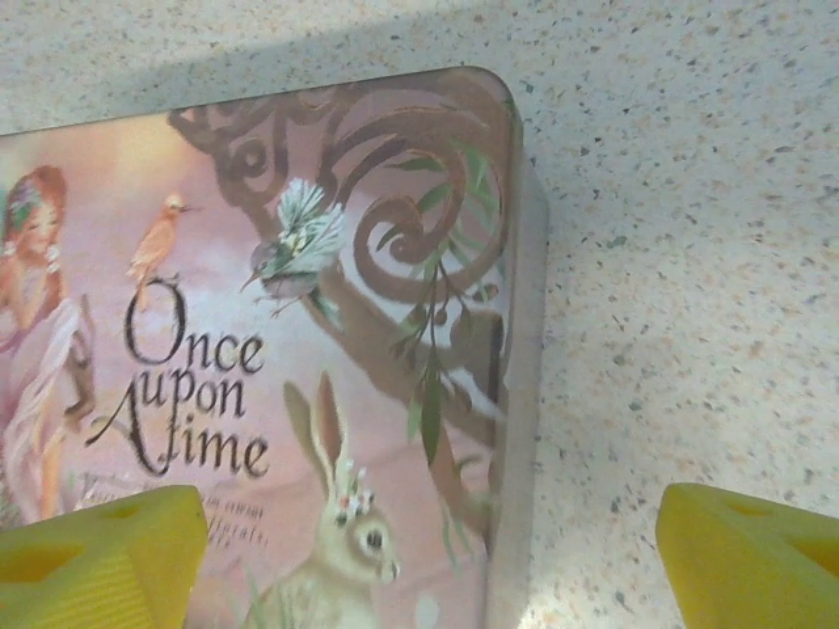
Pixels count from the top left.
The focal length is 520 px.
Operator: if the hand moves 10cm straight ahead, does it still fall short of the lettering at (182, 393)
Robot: no
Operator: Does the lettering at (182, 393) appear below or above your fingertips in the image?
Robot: above
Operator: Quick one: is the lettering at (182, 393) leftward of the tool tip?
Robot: yes
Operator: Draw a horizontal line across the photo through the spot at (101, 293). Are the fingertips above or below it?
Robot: below
